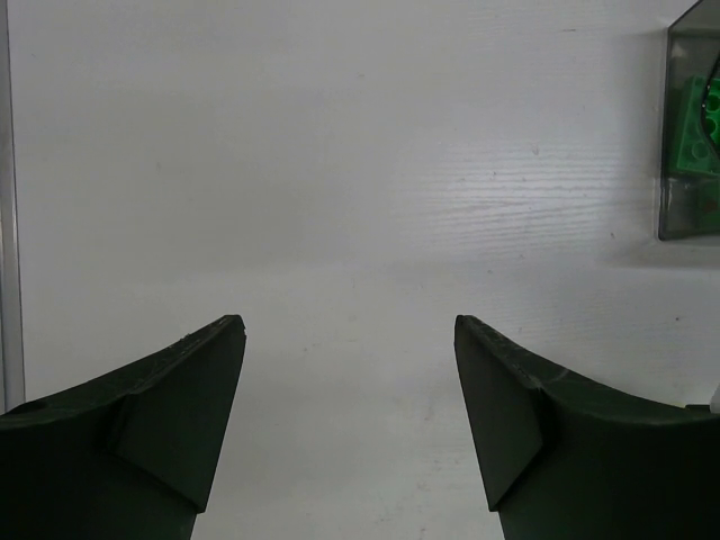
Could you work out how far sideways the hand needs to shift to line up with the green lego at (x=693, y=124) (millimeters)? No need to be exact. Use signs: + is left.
-230
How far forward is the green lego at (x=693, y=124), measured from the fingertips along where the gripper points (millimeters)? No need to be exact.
183
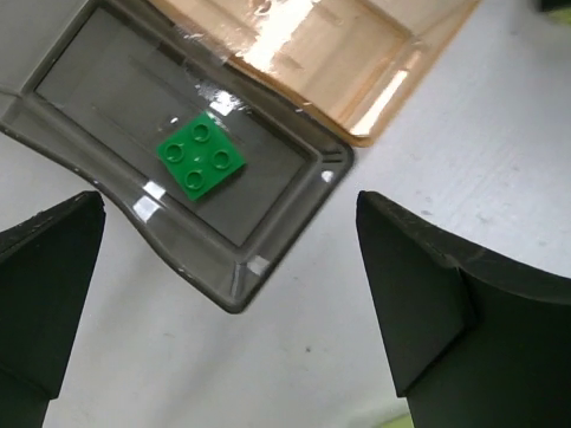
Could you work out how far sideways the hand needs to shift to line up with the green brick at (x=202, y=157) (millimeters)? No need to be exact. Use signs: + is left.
14
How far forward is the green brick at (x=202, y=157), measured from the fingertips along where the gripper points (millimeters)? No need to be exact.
54
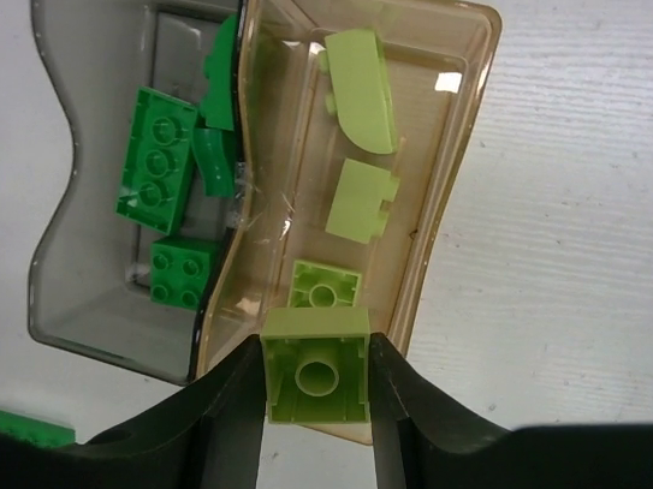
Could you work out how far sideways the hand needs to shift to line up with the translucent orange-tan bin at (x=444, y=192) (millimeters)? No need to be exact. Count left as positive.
-56
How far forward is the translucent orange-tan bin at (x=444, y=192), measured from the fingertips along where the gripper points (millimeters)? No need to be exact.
90
